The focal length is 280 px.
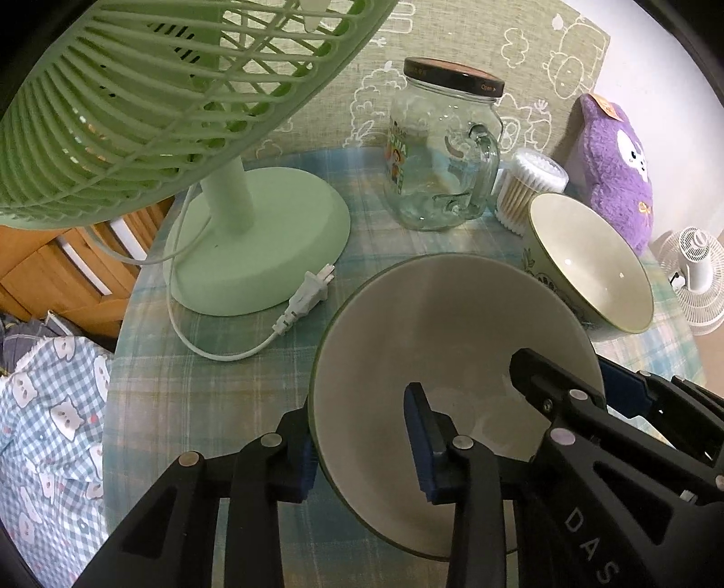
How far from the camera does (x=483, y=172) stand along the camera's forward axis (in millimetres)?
165

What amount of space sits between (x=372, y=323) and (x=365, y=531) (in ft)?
0.37

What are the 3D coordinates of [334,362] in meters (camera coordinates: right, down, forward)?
(-0.011, 0.017, 0.100)

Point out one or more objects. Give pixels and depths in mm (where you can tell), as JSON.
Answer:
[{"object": "cotton swab tub", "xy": [534, 186], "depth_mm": 190}, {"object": "green desk fan", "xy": [254, 226], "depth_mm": 195}, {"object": "glass jar mug", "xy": [444, 154]}]

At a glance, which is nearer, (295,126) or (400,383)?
(400,383)

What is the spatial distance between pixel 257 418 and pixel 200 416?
0.04 metres

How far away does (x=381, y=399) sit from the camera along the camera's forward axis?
0.398 feet

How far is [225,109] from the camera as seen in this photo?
6.0cm

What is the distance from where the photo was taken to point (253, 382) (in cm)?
15.9

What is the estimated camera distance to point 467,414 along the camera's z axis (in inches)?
5.52

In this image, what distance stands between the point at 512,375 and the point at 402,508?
7.6cm

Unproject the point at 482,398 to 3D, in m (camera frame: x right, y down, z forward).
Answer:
(0.064, 0.046, 0.139)

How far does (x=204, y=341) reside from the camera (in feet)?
0.56

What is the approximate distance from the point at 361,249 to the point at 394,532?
0.19 m

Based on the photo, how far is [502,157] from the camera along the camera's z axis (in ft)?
0.97

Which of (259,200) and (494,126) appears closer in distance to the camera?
(494,126)

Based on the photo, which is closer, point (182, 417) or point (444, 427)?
point (444, 427)

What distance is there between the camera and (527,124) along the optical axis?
0.814 feet
